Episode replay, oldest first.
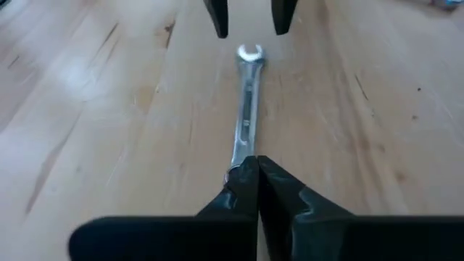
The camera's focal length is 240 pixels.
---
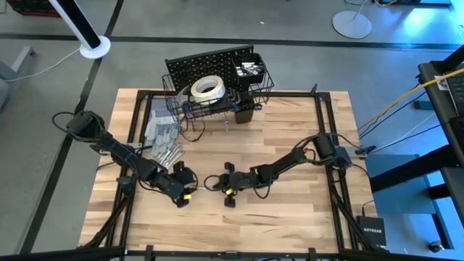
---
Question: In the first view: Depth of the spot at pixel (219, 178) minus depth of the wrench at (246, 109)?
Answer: Approximately -2.4 cm.

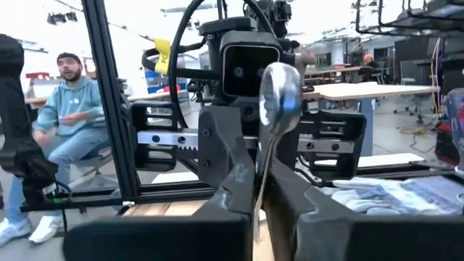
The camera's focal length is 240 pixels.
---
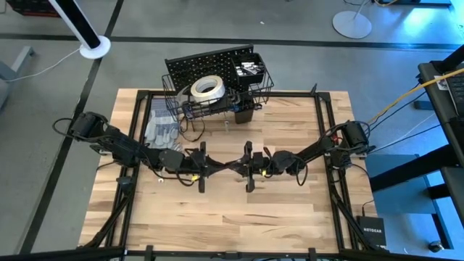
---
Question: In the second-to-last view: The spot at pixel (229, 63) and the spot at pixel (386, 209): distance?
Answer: Roughly 37.0 cm.

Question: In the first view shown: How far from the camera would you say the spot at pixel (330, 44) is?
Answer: Depth: 17.4 cm.

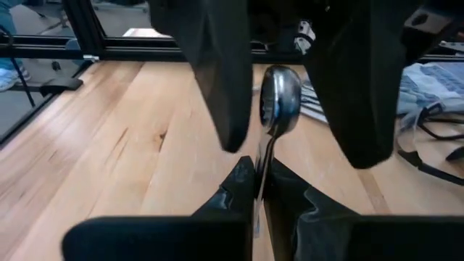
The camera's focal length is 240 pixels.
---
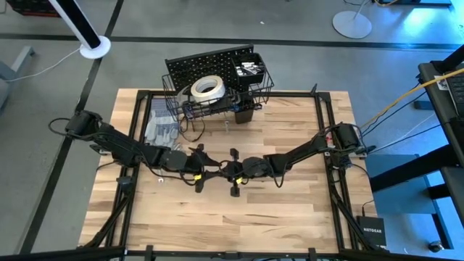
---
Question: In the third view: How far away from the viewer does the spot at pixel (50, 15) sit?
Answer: 314.4 cm, roughly.

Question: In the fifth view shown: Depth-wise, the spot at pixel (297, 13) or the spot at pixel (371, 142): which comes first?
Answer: The spot at pixel (371, 142) is nearer the lens.

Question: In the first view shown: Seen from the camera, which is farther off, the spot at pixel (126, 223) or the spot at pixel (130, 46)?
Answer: The spot at pixel (130, 46) is farther.

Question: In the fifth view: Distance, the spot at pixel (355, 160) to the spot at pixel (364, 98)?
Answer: Just about 1.8 cm.

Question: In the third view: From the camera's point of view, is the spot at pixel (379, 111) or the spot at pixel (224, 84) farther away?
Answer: The spot at pixel (379, 111), I'd say.

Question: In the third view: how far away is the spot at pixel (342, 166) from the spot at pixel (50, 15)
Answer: Roughly 416.4 cm.

